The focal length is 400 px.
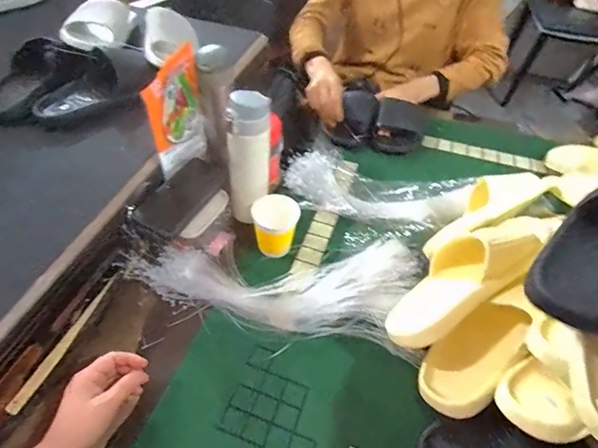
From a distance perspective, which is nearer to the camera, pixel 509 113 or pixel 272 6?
pixel 272 6

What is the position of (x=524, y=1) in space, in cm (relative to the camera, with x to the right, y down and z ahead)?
(119.7, -118.7, 223.8)

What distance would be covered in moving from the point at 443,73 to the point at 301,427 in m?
0.819

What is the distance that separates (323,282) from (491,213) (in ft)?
0.896

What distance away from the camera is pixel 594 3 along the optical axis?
6.714ft

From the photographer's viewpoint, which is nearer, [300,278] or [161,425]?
[161,425]

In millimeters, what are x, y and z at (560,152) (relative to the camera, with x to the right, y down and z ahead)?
(517, -142, 837)

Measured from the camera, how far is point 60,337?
519 millimetres

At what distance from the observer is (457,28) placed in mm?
987

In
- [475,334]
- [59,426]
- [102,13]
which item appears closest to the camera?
[59,426]

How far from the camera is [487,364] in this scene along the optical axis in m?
0.501

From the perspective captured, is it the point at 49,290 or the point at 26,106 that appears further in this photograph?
the point at 26,106

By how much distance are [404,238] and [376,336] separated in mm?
198

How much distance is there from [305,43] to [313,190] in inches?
15.61

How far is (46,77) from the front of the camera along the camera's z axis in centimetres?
71.3

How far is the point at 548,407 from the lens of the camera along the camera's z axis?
1.457ft

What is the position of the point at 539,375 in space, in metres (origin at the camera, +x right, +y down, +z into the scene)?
(0.277, 0.175, 0.484)

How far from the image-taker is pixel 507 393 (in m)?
0.459

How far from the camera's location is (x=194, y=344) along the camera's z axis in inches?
21.47

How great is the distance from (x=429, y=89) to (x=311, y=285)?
59.2 cm

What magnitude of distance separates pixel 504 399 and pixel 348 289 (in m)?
0.232

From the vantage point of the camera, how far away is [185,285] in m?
0.599

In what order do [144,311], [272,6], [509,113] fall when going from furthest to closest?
[509,113], [272,6], [144,311]
